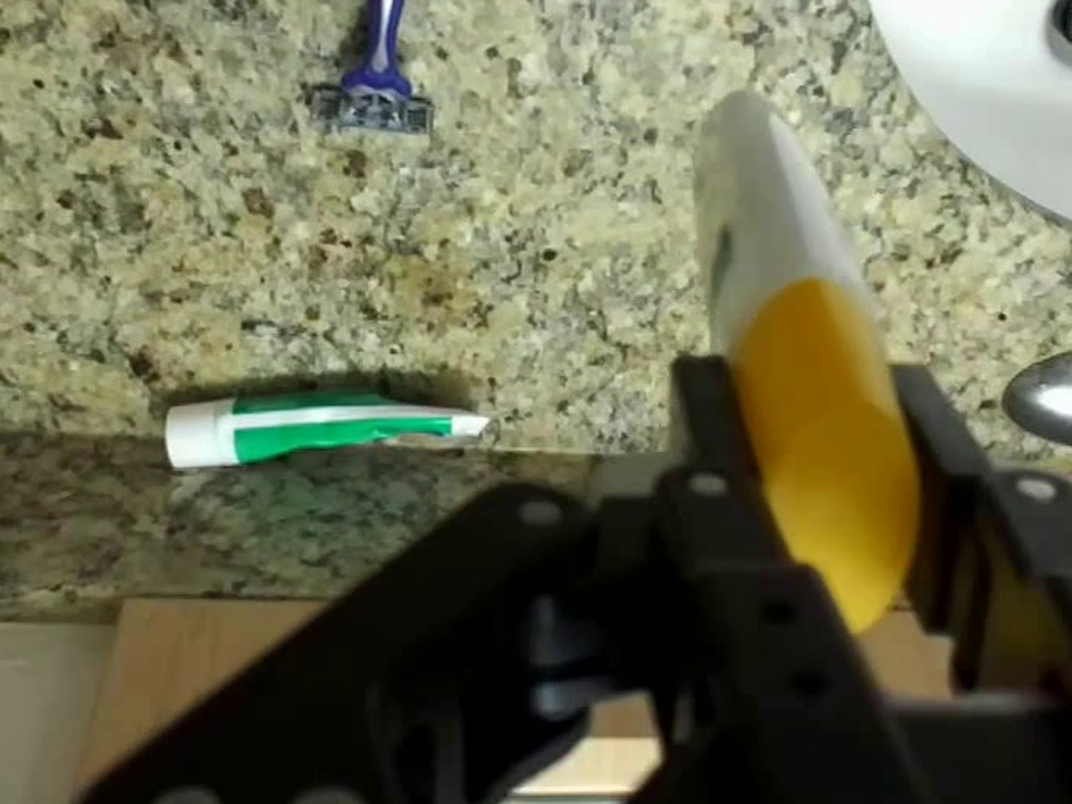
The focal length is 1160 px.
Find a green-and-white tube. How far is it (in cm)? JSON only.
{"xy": [221, 433], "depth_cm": 42.7}
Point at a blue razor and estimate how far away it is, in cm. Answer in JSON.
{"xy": [376, 105], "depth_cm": 37.8}
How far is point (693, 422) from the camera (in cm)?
14.5
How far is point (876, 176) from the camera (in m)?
0.425
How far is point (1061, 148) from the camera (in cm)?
44.0
